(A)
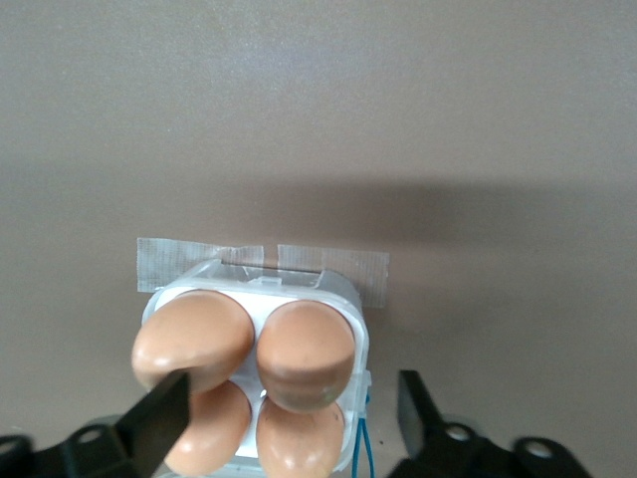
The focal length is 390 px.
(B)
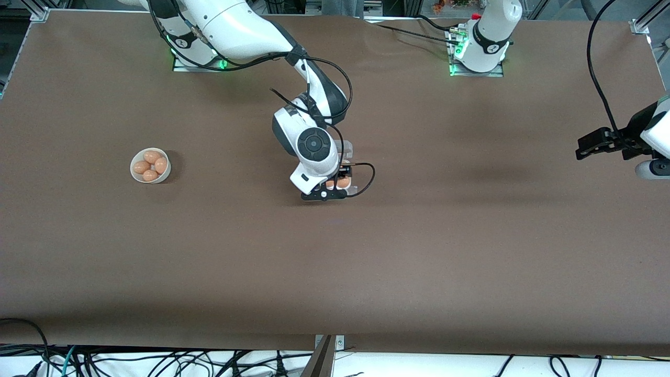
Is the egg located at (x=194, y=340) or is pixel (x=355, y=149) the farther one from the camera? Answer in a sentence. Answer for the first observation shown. Between the egg located at (x=194, y=340) and pixel (x=355, y=149), the greater distance from the camera belongs to pixel (x=355, y=149).
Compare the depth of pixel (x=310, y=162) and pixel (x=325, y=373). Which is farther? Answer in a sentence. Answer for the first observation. Between pixel (x=310, y=162) and pixel (x=325, y=373), the greater distance from the camera belongs to pixel (x=310, y=162).
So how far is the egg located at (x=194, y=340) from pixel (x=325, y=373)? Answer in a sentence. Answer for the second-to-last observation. Pixel (x=325, y=373) lies at a distance from the egg located at (x=194, y=340) of about 5.3 cm.
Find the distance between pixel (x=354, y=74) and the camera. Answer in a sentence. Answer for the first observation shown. Pixel (x=354, y=74) sits 17.2 cm from the camera.
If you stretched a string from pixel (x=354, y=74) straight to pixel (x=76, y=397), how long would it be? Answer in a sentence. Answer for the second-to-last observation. A string stretched from pixel (x=354, y=74) to pixel (x=76, y=397) would measure 24.0 cm.
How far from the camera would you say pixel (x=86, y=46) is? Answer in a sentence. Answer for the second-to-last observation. Relative to the camera, pixel (x=86, y=46) sits at a depth of 17.5 cm.
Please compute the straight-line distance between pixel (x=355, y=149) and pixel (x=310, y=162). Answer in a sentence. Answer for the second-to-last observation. Pixel (x=310, y=162) lies at a distance from pixel (x=355, y=149) of about 2.2 cm.
